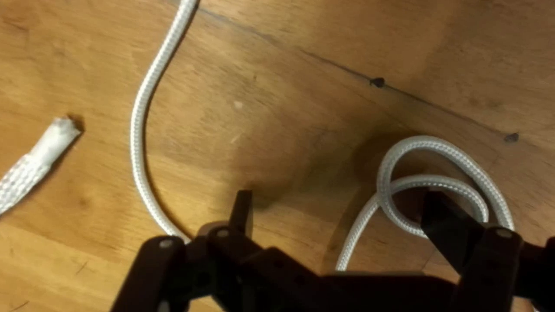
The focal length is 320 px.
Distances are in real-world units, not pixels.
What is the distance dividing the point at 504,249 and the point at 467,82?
7.5 cm

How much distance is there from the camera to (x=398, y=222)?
162mm

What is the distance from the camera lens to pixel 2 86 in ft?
0.528

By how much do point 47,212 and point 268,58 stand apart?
0.155 m

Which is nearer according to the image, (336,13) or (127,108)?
(336,13)

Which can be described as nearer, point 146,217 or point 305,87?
point 305,87

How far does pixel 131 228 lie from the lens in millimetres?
183

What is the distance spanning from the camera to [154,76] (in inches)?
5.99

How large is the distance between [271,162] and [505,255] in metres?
0.102

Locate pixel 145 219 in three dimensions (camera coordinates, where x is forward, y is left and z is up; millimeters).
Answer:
(180, 75, -35)

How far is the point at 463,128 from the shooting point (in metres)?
0.149

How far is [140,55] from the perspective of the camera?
0.494 ft

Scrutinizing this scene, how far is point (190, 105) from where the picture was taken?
0.156 meters

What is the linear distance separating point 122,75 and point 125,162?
46 millimetres

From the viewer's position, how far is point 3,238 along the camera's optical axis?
0.633 feet

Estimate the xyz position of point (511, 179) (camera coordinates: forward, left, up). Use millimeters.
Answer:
(155, -113, -10)

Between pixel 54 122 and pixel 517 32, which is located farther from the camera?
pixel 54 122
